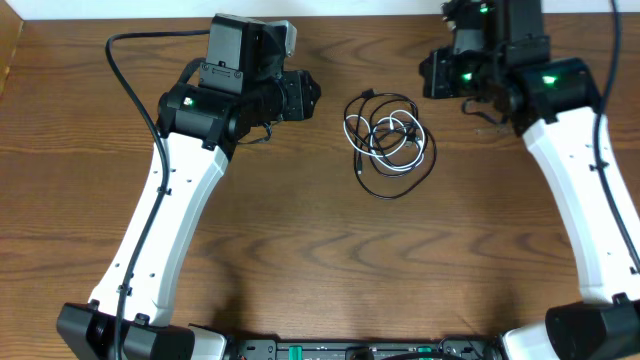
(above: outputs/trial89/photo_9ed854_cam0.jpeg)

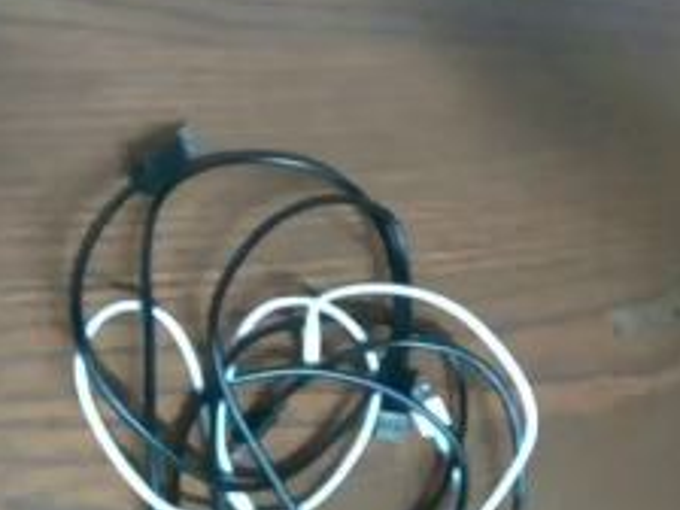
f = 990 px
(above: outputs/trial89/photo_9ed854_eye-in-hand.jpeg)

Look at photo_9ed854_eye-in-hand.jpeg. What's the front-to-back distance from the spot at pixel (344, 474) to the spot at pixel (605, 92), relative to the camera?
15 cm
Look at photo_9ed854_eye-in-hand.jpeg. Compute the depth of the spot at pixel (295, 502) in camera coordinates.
39 cm
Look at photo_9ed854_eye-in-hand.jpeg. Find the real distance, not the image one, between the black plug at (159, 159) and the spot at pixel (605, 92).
26 cm
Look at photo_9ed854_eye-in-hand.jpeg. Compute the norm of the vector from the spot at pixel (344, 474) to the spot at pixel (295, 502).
3 cm
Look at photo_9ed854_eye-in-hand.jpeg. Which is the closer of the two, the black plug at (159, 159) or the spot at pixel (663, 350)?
the black plug at (159, 159)
